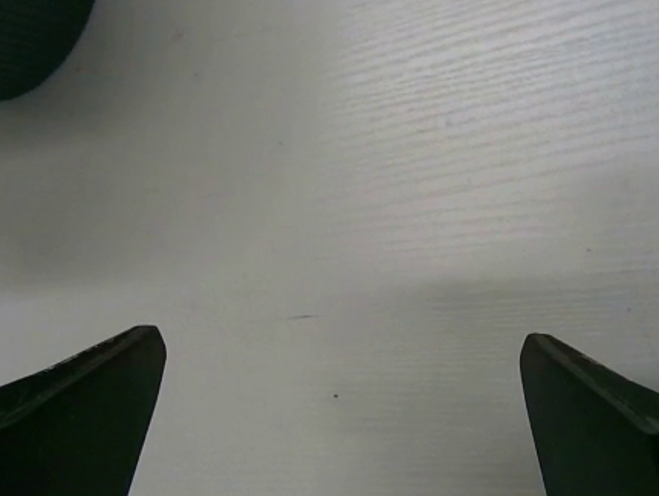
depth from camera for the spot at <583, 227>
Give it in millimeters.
That's 224 millimeters.
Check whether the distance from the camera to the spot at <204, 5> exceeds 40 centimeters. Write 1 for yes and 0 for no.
0
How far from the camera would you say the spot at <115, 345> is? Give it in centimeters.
It's roughly 13.0 centimeters from the lens.
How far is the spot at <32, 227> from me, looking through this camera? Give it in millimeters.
Roughly 347 millimeters from the viewpoint.
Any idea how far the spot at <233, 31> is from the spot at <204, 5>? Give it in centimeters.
Just about 2.1 centimeters.
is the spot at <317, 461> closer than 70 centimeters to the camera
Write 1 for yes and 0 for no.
1
